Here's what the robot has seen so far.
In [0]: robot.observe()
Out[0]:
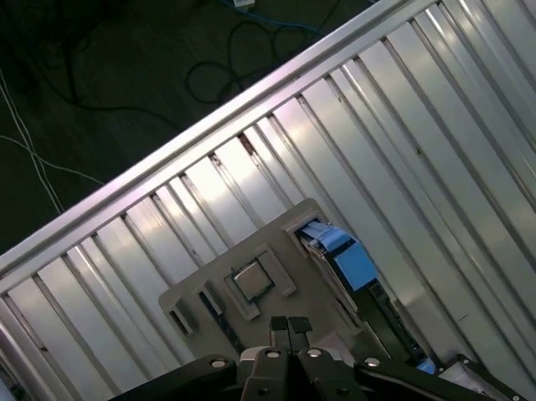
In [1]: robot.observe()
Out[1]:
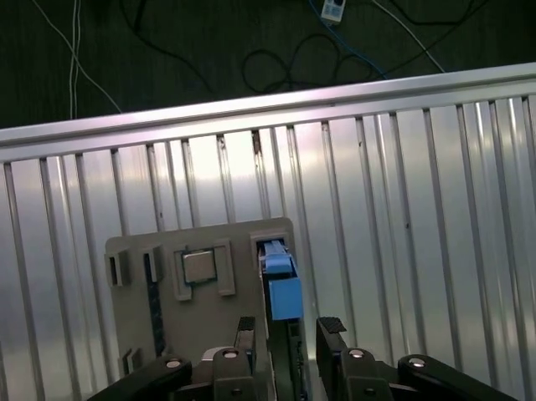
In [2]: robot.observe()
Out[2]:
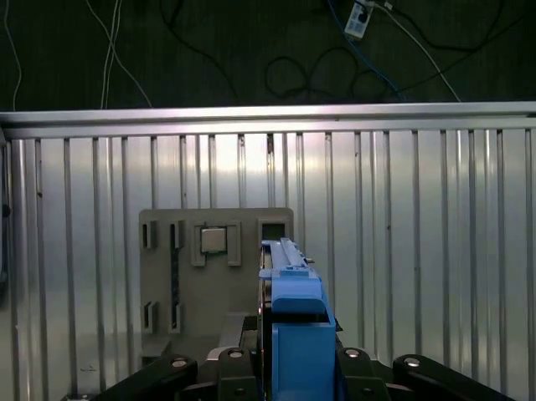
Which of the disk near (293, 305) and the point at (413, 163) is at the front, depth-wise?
the disk near (293, 305)

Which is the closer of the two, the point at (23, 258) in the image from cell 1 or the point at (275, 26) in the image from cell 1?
the point at (23, 258) in the image from cell 1

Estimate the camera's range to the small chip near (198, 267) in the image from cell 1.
approximately 35.7 cm

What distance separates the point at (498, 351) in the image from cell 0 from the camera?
approximately 38.3 cm

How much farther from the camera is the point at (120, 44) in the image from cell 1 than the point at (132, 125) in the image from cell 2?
74.0 cm

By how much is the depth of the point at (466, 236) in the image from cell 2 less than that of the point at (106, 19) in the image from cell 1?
73.3 cm

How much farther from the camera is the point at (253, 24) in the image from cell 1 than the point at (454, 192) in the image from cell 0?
81.8 cm

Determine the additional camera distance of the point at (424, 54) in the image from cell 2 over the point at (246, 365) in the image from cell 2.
approximately 119.3 cm

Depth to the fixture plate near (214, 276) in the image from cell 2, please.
approximately 44.7 cm

